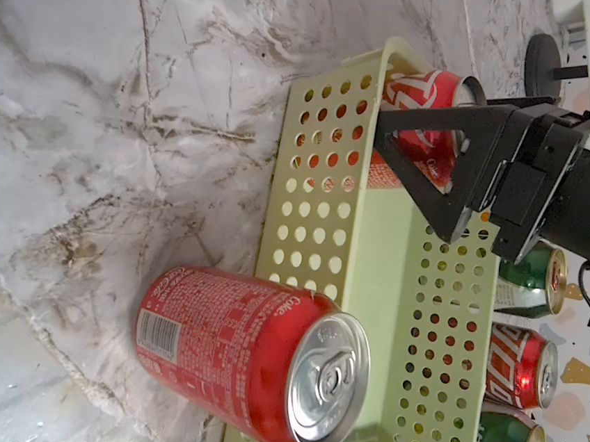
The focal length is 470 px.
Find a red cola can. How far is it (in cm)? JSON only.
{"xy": [257, 349], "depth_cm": 19.6}
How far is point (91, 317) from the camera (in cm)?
24.3
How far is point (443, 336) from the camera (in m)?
0.40
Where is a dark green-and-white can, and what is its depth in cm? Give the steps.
Location: (531, 282)
Opposite edges: (498, 274), (565, 284)
Apparent span = √((565 − 498)² + (284 − 274)²) = 68 px
True span ≈ 6.0 cm
Depth = focal length × true span / apparent span = 470 × 6.0 / 68 = 41.5 cm
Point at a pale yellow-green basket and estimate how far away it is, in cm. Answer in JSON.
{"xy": [350, 242], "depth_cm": 25.9}
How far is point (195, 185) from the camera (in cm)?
28.4
